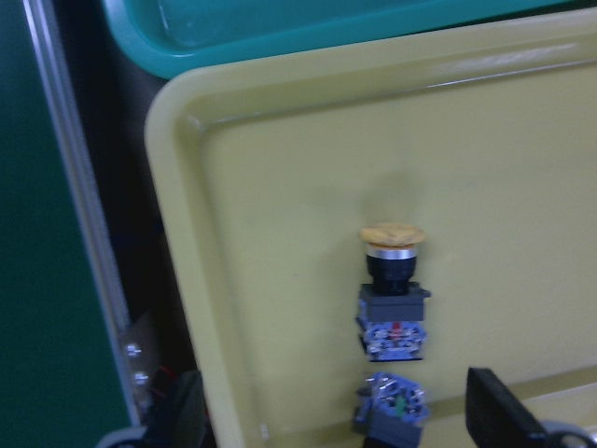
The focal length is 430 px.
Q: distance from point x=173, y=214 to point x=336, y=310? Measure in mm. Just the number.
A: 116
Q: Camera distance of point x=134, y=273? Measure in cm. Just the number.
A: 24.2
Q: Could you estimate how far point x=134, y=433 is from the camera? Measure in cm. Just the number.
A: 19.8
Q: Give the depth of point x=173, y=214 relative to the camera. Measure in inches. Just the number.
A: 9.1
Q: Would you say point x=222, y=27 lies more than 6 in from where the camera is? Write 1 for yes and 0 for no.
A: 1
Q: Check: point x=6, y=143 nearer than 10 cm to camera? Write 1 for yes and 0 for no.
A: 0
